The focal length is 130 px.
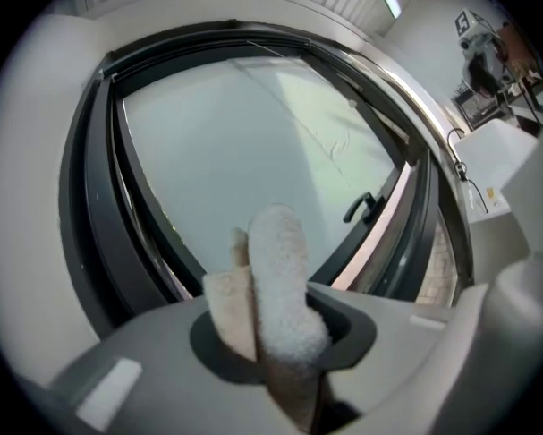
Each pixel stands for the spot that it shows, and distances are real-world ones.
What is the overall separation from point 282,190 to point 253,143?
12.5cm

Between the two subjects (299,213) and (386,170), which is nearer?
(299,213)

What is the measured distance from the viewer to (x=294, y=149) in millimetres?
305

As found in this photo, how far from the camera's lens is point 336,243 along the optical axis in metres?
0.288

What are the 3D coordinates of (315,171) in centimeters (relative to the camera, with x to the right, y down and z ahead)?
(10.7, -11.3, 31.0)

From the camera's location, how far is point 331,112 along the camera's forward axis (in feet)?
1.269

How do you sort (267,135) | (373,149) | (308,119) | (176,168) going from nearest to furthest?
(176,168), (267,135), (308,119), (373,149)

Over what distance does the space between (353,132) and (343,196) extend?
0.294 m

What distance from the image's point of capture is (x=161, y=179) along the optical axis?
21.0cm

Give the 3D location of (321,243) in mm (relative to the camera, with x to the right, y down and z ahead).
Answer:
(108, 57, 279)

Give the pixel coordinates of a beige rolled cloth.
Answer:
(277, 284)

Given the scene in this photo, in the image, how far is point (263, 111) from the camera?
30.2cm

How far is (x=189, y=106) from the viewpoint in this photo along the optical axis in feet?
0.812

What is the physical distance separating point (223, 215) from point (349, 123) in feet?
1.803

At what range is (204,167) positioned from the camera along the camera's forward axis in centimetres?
23.8

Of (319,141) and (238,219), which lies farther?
(319,141)

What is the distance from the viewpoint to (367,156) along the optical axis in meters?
0.397

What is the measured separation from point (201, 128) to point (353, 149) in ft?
1.469
